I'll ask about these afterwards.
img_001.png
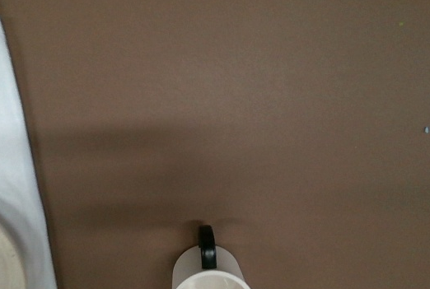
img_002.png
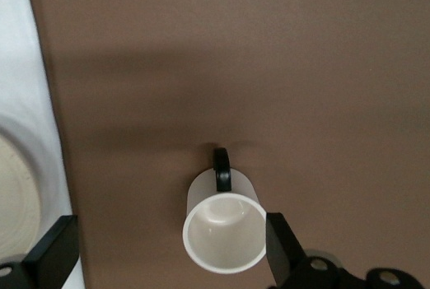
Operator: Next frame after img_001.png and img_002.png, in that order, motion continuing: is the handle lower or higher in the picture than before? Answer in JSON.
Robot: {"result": "higher"}
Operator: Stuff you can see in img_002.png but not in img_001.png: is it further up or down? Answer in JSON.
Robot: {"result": "down"}
